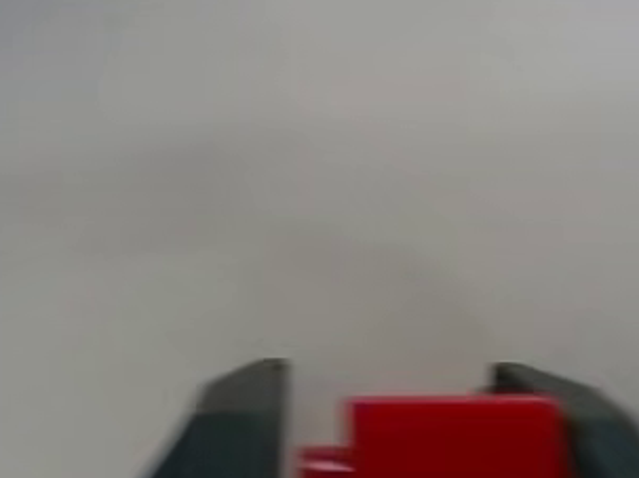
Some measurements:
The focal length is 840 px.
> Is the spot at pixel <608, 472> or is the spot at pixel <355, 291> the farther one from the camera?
the spot at pixel <355, 291>
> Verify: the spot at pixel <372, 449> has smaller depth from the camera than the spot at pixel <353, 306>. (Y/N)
Y
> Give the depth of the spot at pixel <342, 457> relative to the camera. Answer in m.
about 0.085 metres
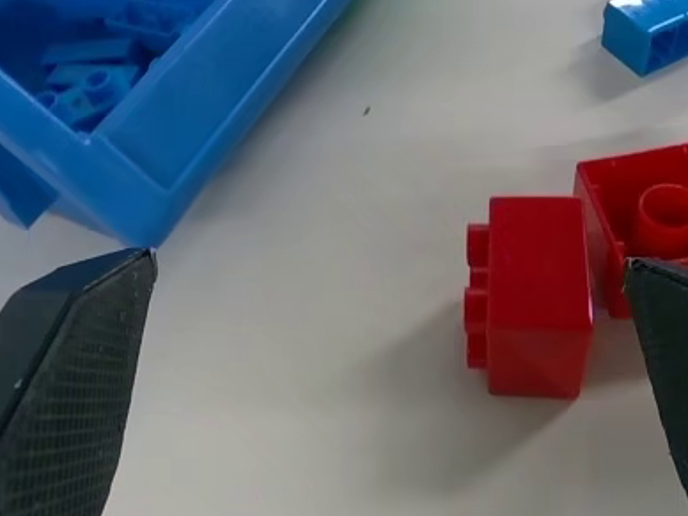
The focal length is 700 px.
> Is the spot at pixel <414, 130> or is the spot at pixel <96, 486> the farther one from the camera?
the spot at pixel <414, 130>
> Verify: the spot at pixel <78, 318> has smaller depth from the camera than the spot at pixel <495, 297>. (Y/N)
Y
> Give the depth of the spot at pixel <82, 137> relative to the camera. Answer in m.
about 0.169 metres
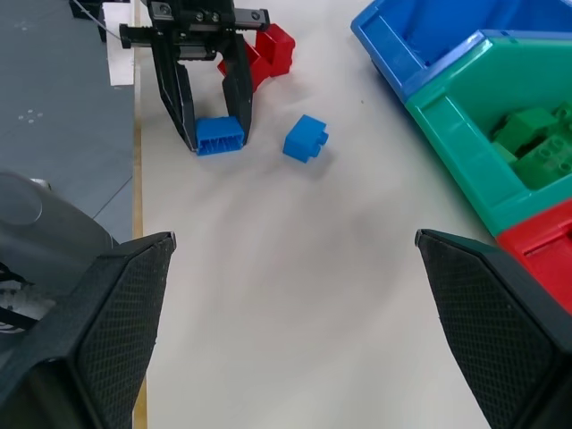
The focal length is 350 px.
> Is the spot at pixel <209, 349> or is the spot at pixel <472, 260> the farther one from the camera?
the spot at pixel <209, 349>
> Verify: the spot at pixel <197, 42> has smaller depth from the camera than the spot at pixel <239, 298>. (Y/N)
N
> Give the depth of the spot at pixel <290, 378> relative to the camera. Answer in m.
about 0.165 metres
